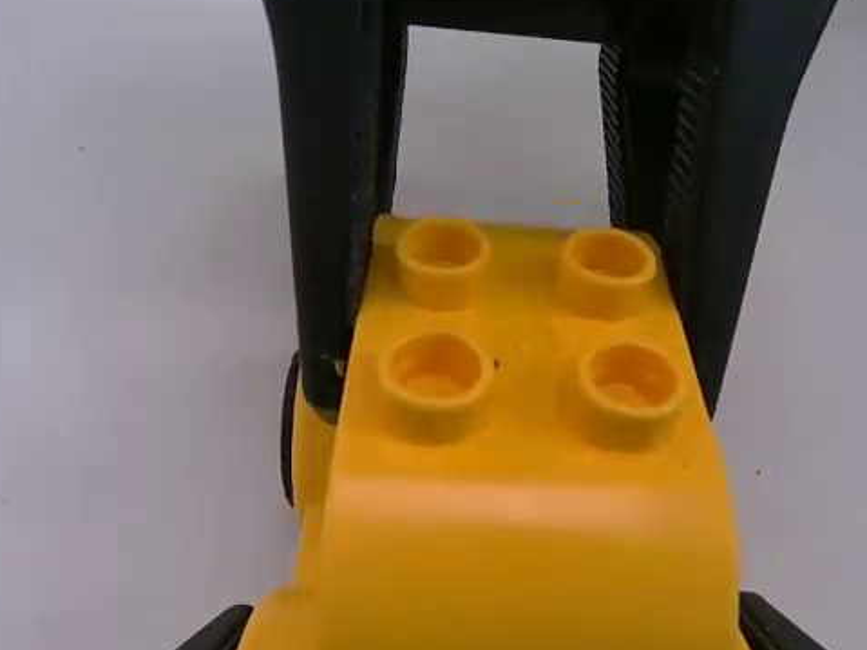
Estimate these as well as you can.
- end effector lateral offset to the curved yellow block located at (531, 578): Right 3 millimeters.
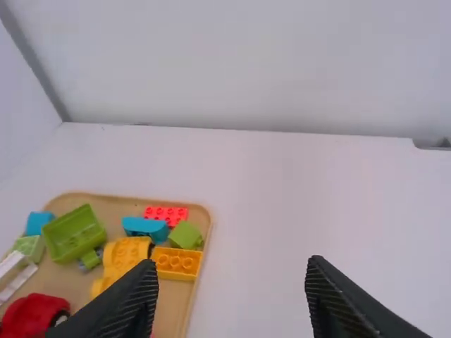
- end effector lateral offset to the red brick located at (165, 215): Left 96 millimeters.
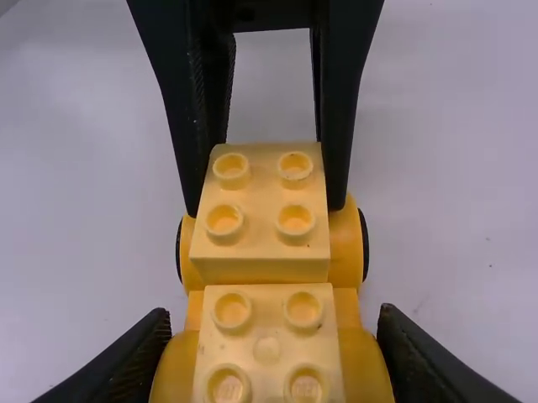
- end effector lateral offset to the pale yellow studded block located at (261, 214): Left 3 millimeters.
